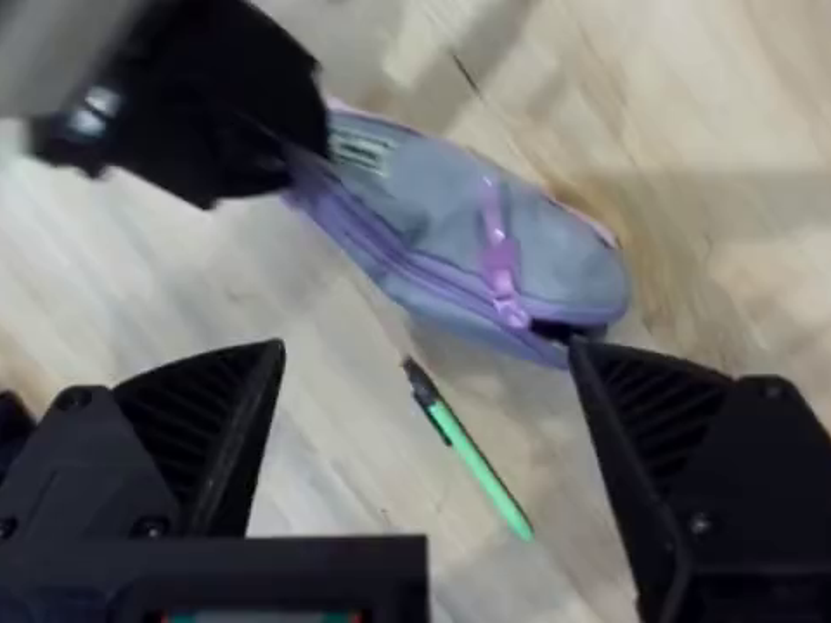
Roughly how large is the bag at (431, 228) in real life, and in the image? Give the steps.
Real size ≈ 18.2 cm
Endpoints: (290, 158), (613, 319)
Size in the image = √((613 − 290)² + (319 − 158)²) = 361 px
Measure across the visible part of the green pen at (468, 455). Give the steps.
Real size ≈ 14.5 cm
Endpoints: (404, 362), (528, 541)
Size in the image = √((528 − 404)² + (541 − 362)²) = 218 px
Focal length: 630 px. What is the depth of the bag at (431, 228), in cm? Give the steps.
Depth = focal length × real size ÷ size in the image = 630 × 18.2 ÷ 361 = 31.8 cm
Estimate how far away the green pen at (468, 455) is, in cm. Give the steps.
Depth = focal length × real size ÷ size in the image = 630 × 14.5 ÷ 218 = 41.9 cm
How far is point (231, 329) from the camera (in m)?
0.438
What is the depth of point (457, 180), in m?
0.337
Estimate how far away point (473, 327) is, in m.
0.317
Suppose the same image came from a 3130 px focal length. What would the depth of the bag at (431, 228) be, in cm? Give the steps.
Depth = focal length × real size ÷ size in the image = 3130 × 18.2 ÷ 361 = 157.8 cm
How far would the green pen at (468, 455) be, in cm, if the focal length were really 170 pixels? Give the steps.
Depth = focal length × real size ÷ size in the image = 170 × 14.5 ÷ 218 = 11.3 cm
